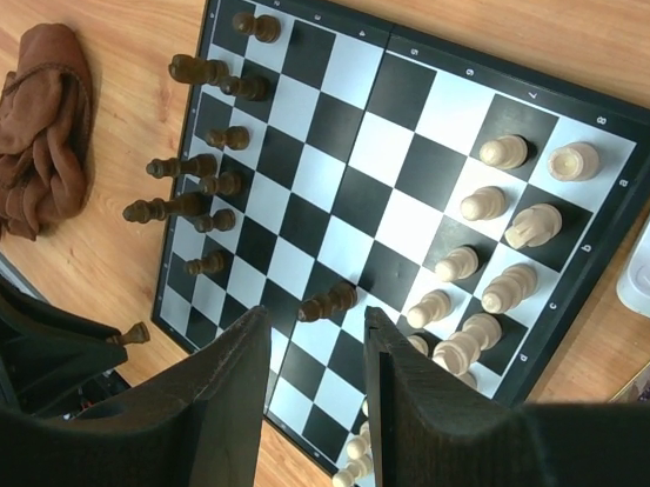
How far are the fingers' ends from the dark pawn seen at (332, 301)? [centimeters] A rough figure will do.
14

Measured only along the gripper's pointing direction, how far away from the fingertips is the brown cloth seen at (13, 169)? [centimeters] A rough figure will do.
28

Please estimate the fingertips' distance from the board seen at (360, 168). [centimeters] A rough figure will do.
15

Which way should I jog the tool to line it up with the brown cloth, left or right?
left

